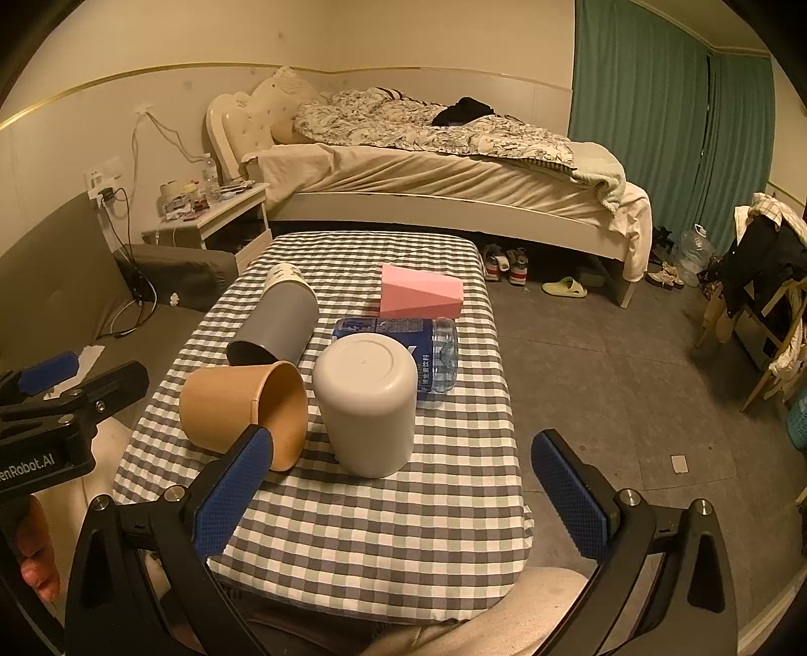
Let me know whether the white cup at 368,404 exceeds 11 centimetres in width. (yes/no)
No
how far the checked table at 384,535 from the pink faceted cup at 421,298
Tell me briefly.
Approximately 24.5 centimetres.
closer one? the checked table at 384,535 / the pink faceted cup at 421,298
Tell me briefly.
Going with the checked table.
